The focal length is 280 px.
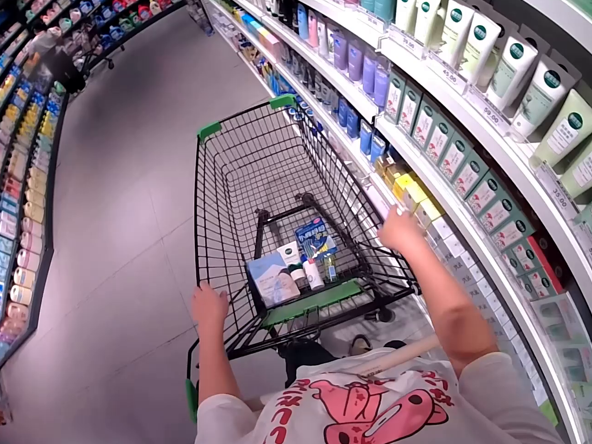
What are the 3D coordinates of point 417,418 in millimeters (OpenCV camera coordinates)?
(120, 201, 218)

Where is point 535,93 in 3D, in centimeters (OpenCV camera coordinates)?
(34.6, -20.1, 27.2)

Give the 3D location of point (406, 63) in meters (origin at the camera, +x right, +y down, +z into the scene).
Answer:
(0.221, -0.338, 0.494)

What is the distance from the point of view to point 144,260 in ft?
5.174

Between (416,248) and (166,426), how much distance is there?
79.10 inches

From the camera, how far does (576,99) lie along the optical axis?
205 mm

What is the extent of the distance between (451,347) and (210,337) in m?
0.391

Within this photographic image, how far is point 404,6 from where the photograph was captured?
0.407 m

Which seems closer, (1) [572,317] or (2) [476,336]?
(2) [476,336]

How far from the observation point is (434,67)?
432mm

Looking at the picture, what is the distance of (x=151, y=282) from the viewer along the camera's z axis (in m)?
1.516

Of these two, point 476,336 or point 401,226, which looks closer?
point 476,336

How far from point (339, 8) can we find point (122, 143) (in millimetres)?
2331

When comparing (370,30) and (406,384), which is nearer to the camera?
(406,384)

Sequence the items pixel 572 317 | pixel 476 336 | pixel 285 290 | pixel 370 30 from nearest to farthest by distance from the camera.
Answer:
pixel 476 336 → pixel 572 317 → pixel 370 30 → pixel 285 290

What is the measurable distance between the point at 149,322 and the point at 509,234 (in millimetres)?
1752

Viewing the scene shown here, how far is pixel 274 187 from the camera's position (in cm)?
111.2

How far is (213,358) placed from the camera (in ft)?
1.408

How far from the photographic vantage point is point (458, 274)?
784mm

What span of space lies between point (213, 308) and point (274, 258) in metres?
0.502

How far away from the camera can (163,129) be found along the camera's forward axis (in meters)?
2.082

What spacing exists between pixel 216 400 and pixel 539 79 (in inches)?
26.62

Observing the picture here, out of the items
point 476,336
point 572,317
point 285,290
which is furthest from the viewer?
point 285,290
